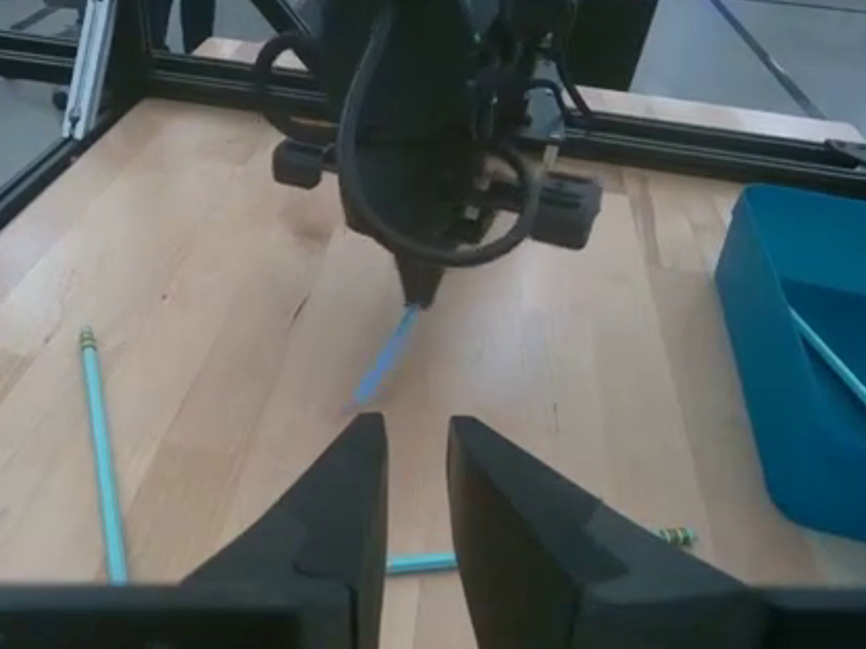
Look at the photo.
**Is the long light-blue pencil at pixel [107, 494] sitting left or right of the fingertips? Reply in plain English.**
Aligning the TCP with the long light-blue pencil at pixel [107, 494] requires a shift to the left.

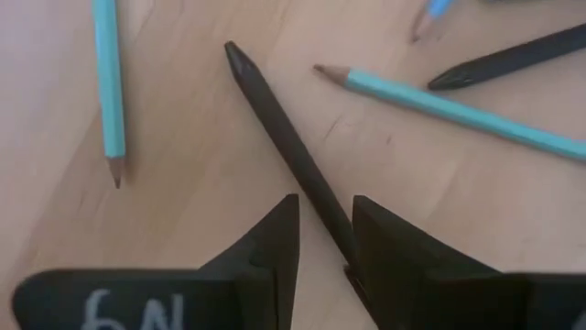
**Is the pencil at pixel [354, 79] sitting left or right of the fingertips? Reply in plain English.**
Aligning the TCP with the pencil at pixel [354, 79] requires a shift to the right.

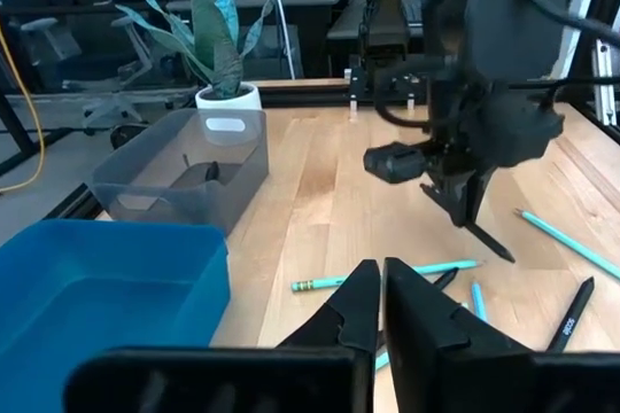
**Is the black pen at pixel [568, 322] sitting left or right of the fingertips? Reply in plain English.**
Aligning the TCP with the black pen at pixel [568, 322] requires a shift to the right.

